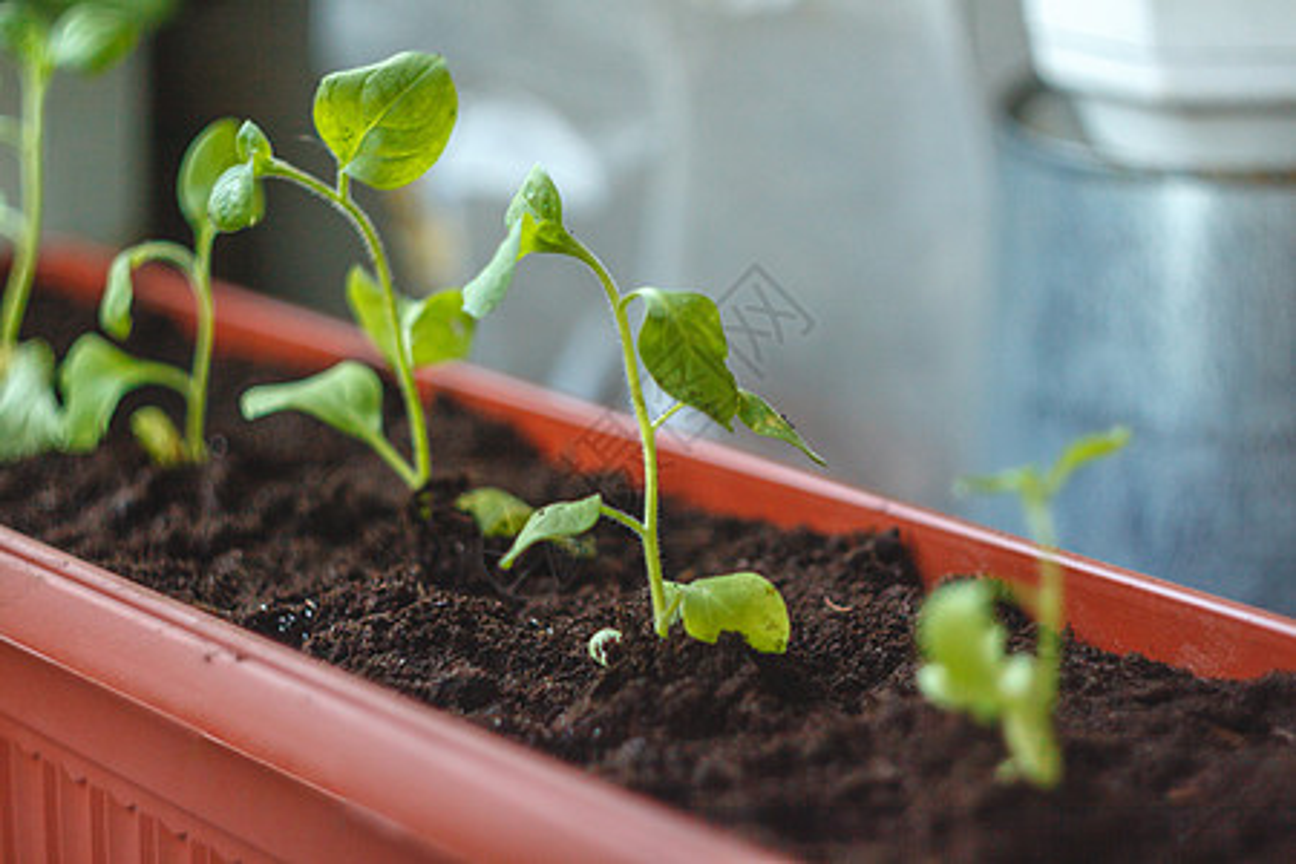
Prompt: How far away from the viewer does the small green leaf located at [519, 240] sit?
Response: The camera's distance to the small green leaf located at [519, 240] comes out to 47.8 cm.

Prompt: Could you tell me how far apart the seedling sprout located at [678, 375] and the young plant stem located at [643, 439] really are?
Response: The seedling sprout located at [678, 375] and the young plant stem located at [643, 439] sit about 3.1 cm from each other.

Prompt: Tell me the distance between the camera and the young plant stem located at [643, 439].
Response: From where the picture was taken, the young plant stem located at [643, 439] is about 49.6 cm away.

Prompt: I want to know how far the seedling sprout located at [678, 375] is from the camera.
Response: The seedling sprout located at [678, 375] has a depth from the camera of 46.9 cm.

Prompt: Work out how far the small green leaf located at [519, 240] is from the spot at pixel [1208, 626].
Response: As the crow flies, the small green leaf located at [519, 240] to the spot at pixel [1208, 626] is 17.4 cm.

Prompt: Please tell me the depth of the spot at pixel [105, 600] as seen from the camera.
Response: The scene depth at the spot at pixel [105, 600] is 48.8 cm.

